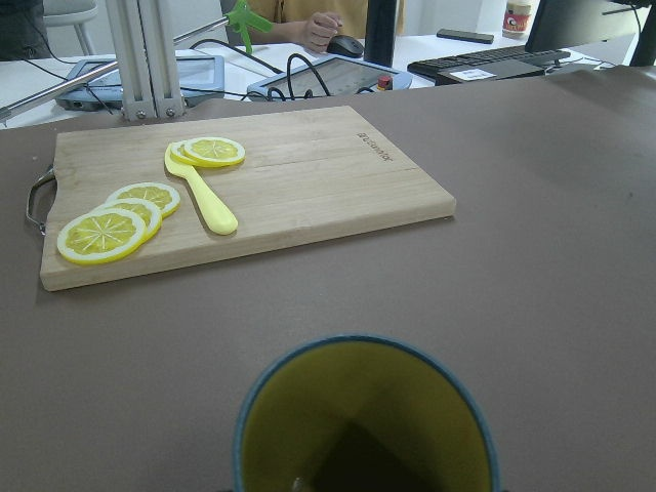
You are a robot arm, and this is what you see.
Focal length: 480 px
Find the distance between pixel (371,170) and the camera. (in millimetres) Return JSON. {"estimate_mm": 454}
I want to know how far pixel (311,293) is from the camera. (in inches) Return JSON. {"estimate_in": 13.2}
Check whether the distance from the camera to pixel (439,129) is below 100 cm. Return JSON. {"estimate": true}
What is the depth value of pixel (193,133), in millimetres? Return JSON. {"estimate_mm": 501}
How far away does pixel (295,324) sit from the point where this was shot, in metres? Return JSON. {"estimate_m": 0.310}
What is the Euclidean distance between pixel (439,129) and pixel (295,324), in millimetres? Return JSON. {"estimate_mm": 373}
